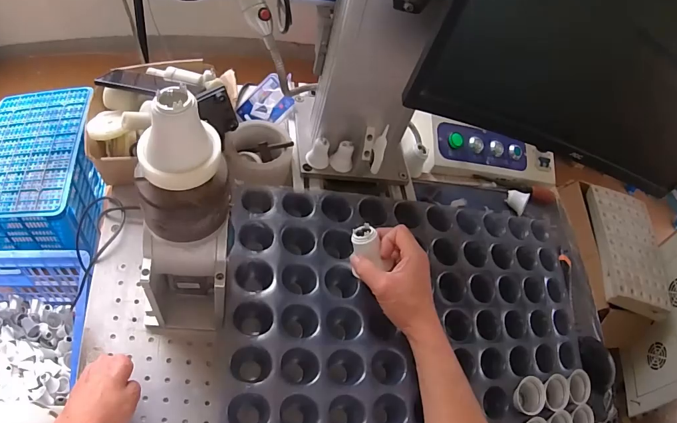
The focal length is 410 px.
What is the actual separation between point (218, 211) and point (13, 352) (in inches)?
40.78

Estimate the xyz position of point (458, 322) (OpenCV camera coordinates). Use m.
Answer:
(0.166, 0.141, 0.520)

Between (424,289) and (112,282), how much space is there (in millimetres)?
388

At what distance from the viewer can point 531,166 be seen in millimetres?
788

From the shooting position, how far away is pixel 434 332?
439 mm

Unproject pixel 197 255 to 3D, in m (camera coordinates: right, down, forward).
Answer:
(-0.129, 0.040, 0.358)

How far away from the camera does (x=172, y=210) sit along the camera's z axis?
301 millimetres

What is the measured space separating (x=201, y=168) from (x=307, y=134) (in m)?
0.35

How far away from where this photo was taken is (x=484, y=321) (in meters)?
0.53

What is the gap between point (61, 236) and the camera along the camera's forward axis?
1.08 m

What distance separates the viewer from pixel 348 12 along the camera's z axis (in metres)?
0.43

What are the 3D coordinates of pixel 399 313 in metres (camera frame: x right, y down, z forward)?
(0.071, 0.110, 0.441)

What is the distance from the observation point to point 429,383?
1.387 ft

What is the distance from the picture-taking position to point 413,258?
45.8 centimetres

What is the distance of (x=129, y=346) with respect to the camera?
427mm

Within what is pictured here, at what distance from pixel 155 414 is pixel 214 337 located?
12.1 cm
